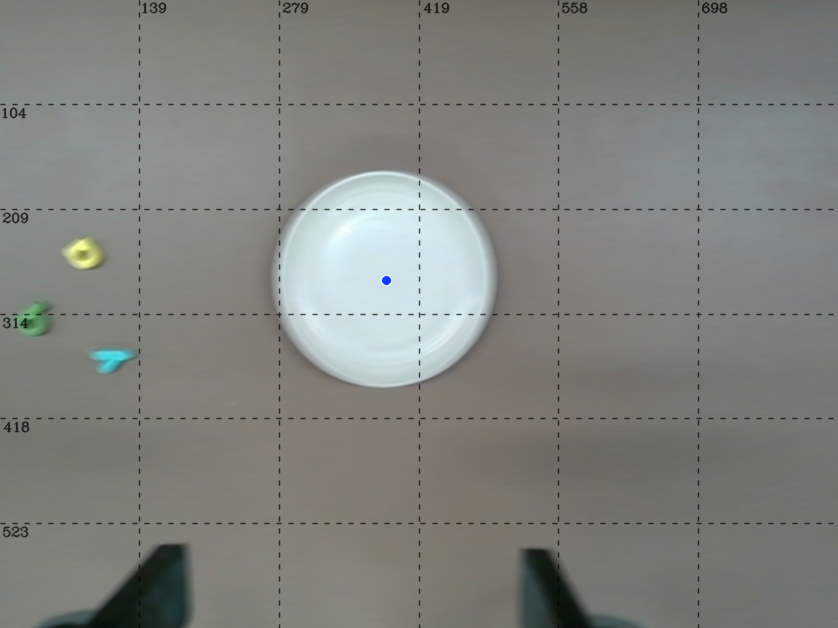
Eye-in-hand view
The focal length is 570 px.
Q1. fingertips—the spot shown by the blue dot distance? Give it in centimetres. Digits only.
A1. 40.1

